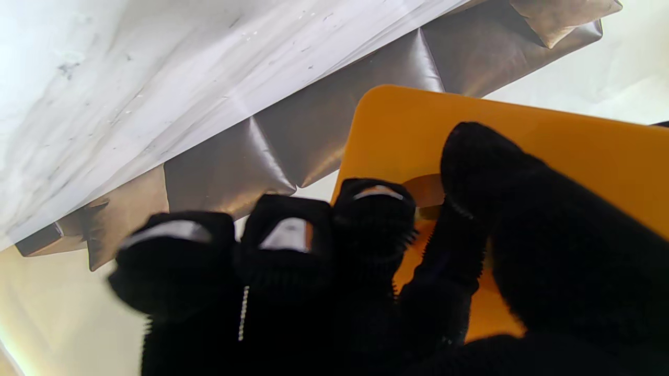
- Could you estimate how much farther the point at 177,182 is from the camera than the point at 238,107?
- 11.7 cm.
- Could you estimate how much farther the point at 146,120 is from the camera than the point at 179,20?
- 13.3 cm.
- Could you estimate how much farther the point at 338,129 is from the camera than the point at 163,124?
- 23.6 cm.
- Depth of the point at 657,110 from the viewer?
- 67.4 cm.
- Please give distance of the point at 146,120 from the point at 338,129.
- 35.9 cm.
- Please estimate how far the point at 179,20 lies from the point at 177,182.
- 46.1 cm.
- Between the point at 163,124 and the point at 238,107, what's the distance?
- 13.1 cm.
